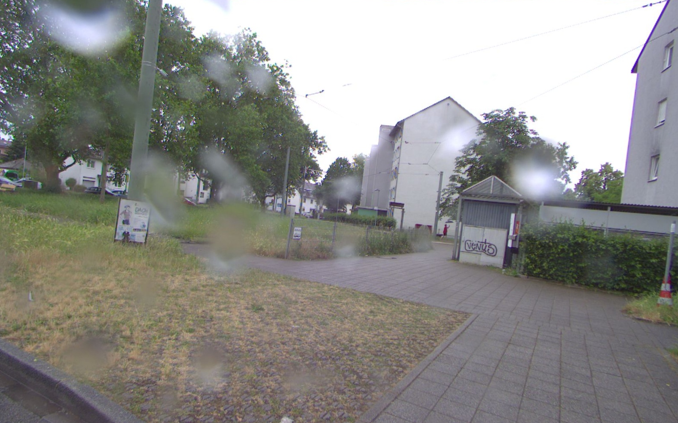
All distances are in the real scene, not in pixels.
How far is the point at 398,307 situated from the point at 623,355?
121 inches

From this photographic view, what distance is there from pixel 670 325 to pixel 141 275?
9.42 meters

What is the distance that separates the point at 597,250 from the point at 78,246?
1268 cm

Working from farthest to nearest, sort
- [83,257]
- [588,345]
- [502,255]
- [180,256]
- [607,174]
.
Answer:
1. [607,174]
2. [502,255]
3. [180,256]
4. [83,257]
5. [588,345]

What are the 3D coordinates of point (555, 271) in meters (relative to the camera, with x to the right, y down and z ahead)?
(6.11, 1.65, 12.27)

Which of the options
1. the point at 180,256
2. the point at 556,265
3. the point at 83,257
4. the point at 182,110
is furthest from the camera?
the point at 182,110

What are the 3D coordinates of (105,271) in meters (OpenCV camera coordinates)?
(-3.93, 0.97, 6.91)

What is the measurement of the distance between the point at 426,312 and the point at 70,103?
76.9 feet

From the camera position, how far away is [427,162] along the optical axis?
182 feet

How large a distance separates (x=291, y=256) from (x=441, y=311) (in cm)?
568

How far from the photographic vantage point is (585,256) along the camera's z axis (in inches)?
474

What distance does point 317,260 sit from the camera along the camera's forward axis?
12.5 m

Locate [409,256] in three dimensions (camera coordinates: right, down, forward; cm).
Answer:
(282, 177, 1719)

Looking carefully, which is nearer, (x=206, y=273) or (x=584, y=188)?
(x=206, y=273)

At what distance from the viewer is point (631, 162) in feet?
79.4

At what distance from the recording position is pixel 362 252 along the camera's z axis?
15.7 metres

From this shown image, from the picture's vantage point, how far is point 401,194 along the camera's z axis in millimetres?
55298

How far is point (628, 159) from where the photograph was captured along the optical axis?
80.9 ft

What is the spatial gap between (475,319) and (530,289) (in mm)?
4681

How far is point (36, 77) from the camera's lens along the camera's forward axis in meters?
27.4

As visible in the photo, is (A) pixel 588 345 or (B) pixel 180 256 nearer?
(A) pixel 588 345

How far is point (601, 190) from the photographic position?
71037mm

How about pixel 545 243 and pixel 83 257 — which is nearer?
pixel 83 257
